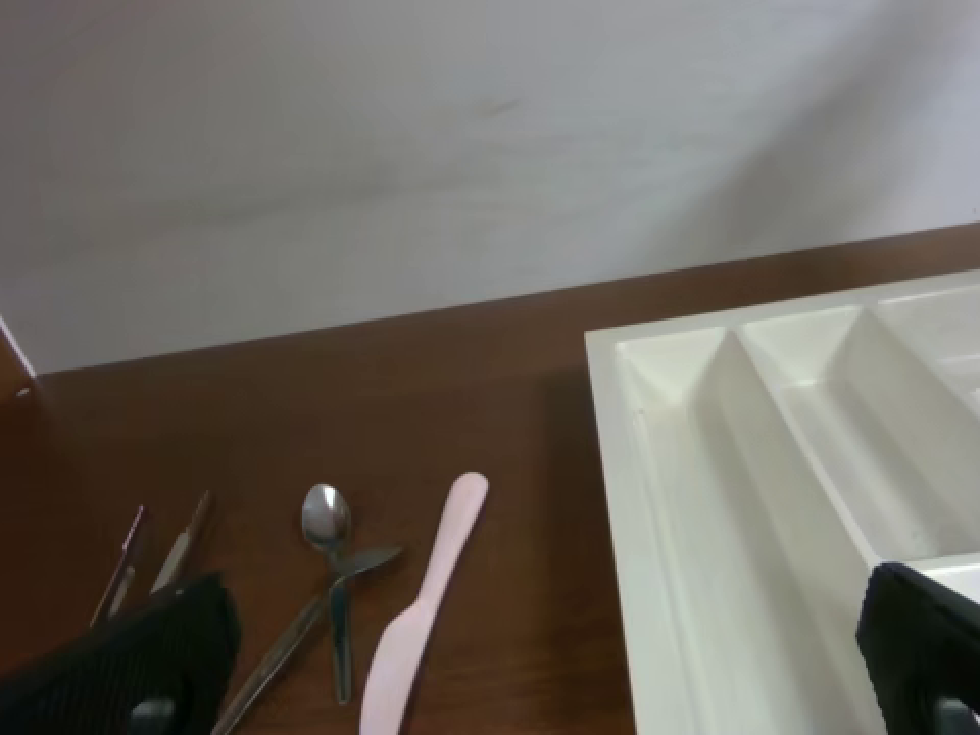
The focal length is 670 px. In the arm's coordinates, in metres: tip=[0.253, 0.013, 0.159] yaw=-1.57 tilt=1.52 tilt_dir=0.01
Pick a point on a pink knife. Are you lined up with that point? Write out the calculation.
Pink knife: at (399, 652)
Where the gripper would land if lowered vertically: below the image
Gap right in the image ≈ -0.099 m
Gap up in the image ≈ 0.132 m
Image right, in the arm's axes = (cos(yaw), sin(yaw)) = (cos(-1.57), sin(-1.57)) = (0.001, -1.000)
Image up, in the arm's axes = (-sin(yaw), cos(yaw)) = (1.000, 0.001)
Move = gap right * image right + gap up * image up = -0.099 * (0.001, -1.000) + 0.132 * (1.000, 0.001) = (0.132, 0.099) m
New position = tip + move = (0.253, 0.013) + (0.132, 0.099) = (0.385, 0.112) m
Length of the move = sqrt(0.132^2 + 0.099^2) = 0.165 m
Lined up (within 0.02 m)? 0.165 >= 0.02, so no
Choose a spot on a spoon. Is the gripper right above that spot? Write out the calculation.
Spoon: at (327, 513)
Where the gripper would land if lowered vertically: below the image
Gap right in the image ≈ -0.153 m
Gap up in the image ≈ 0.215 m
Image right, in the arm's axes = (cos(yaw), sin(yaw)) = (cos(-1.57), sin(-1.57)) = (0.001, -1.000)
Image up, in the arm's axes = (-sin(yaw), cos(yaw)) = (1.000, 0.001)
Move = gap right * image right + gap up * image up = -0.153 * (0.001, -1.000) + 0.215 * (1.000, 0.001) = (0.215, 0.153) m
New position = tip + move = (0.253, 0.013) + (0.215, 0.153) = (0.468, 0.166) m
Length of the move = sqrt(0.215^2 + 0.153^2) = 0.264 m
Lined up (within 0.02 m)? 0.264 >= 0.02, so no
